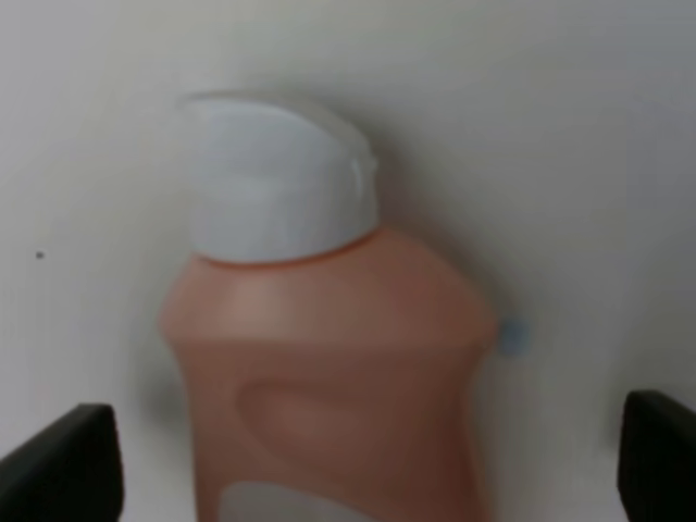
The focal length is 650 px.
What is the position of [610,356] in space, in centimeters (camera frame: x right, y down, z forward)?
(5.6, 1.9, 14.1)

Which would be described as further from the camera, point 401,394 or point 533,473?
point 533,473

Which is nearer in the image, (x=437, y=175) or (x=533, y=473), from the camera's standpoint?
(x=437, y=175)

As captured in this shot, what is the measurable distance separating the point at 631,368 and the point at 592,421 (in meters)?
0.01

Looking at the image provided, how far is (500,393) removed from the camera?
0.14m

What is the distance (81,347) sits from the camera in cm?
14.2

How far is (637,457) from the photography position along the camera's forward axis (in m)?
0.12

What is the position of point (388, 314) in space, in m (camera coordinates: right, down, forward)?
(0.007, 0.008, 0.107)

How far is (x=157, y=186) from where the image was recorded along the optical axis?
128 millimetres

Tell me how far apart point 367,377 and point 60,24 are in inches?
3.22

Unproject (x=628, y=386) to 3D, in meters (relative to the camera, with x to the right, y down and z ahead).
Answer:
(0.061, 0.026, 0.144)

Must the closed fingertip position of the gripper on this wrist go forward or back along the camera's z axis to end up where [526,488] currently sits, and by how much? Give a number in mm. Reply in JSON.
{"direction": "forward", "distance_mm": 35}

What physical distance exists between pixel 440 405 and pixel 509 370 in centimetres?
3.4

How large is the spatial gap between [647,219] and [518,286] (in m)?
0.03

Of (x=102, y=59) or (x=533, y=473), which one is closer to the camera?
(x=102, y=59)

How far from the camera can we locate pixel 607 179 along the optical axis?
126 millimetres

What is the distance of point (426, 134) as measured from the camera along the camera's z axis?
0.403 feet

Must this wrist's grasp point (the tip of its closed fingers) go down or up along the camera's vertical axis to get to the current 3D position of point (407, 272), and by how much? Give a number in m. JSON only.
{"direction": "up", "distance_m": 0.030}

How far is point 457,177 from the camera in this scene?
0.414 ft

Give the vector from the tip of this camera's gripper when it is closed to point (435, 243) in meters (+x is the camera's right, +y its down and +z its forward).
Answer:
(0.013, -0.035, 0.012)

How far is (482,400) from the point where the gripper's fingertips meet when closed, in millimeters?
36

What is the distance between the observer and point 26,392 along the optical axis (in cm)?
14.6

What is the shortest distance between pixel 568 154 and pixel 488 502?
0.266 ft

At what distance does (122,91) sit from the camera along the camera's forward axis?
12.1cm

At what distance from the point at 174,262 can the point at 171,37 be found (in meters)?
0.04
